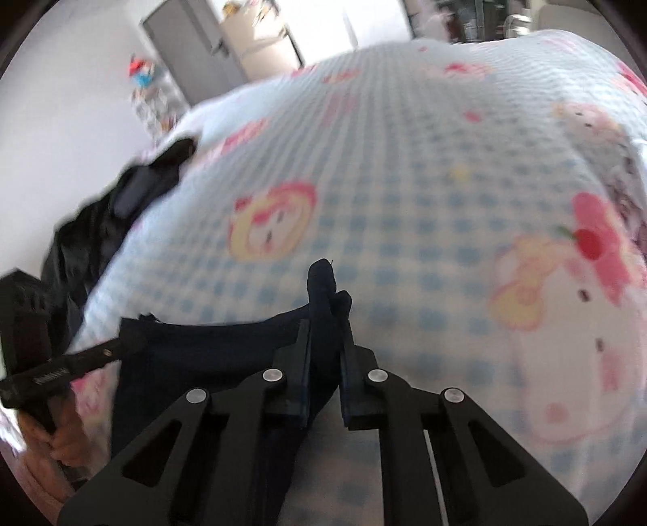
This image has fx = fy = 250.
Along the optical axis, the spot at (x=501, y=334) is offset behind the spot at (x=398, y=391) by 4.8 cm.
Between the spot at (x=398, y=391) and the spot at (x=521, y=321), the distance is 10.9 cm.
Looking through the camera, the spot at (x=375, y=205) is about 21.6 cm away.
